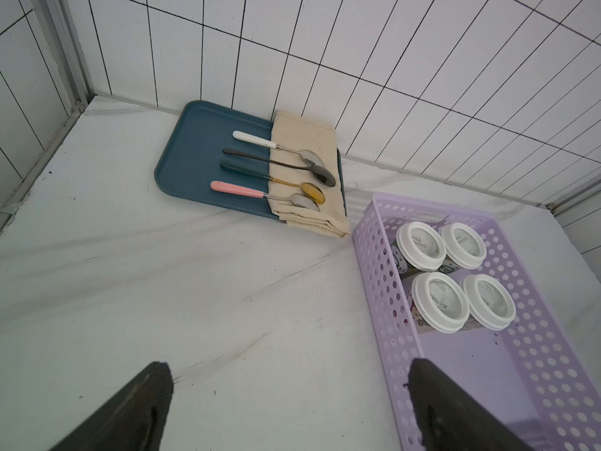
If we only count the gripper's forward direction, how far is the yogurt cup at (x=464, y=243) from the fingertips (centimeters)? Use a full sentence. Along the gripper's pointing direction, the yogurt cup at (x=464, y=243) lies ahead of the fingertips by 27.5 centimeters.
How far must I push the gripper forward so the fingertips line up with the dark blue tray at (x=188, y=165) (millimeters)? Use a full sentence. In the gripper's forward direction, the gap from the tips to the dark blue tray at (x=188, y=165) measures 342 millimeters.
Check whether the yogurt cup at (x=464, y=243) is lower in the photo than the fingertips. No.
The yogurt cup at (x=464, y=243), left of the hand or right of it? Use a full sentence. The lateral correction needed for the yogurt cup at (x=464, y=243) is to the right.
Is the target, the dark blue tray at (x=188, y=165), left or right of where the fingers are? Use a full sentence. In the photo, the dark blue tray at (x=188, y=165) is found to the left of the gripper.
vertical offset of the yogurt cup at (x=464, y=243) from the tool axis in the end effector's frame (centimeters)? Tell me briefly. Move the gripper 11.0 centimeters down.
